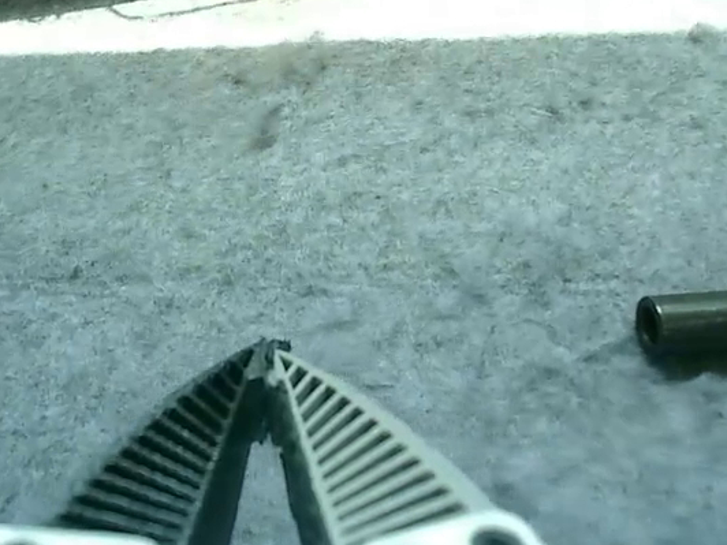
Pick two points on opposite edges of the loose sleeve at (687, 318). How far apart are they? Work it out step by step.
Physical size ≈ 2.1 cm
Endpoints: (686, 292), (691, 360)
Size in pixels = √((691 - 686)² + (360 - 292)²) = 68 px
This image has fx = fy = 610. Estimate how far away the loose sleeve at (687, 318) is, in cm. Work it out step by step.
Distance from the camera = focal length × physical size / size in pixels = 610 × 2.1 / 68 = 18.8 cm
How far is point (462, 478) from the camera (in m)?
0.089
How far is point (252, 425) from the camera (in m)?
0.118
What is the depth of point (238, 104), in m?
0.286
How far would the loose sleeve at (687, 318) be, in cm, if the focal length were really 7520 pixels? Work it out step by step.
Distance from the camera = focal length × physical size / size in pixels = 7520 × 2.1 / 68 = 232.2 cm
